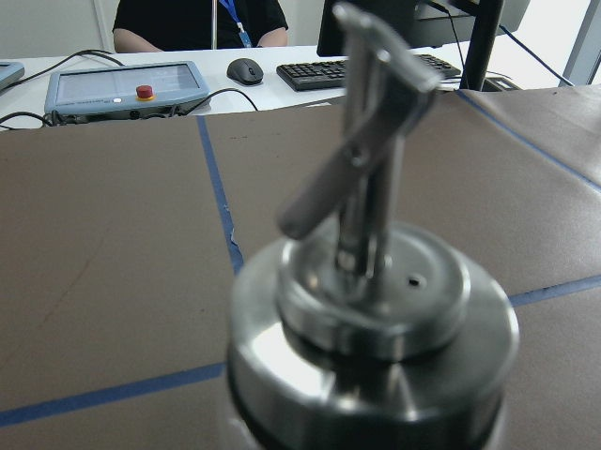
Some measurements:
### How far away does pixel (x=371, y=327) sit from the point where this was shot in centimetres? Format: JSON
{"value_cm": 13.5}

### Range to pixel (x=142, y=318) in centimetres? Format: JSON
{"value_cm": 30.4}

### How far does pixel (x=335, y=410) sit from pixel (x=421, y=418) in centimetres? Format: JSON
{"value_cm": 2.6}

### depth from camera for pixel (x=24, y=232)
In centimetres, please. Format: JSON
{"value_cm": 37.4}

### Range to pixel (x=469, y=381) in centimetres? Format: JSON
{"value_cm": 13.6}

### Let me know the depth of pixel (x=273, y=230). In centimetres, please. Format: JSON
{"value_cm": 39.2}

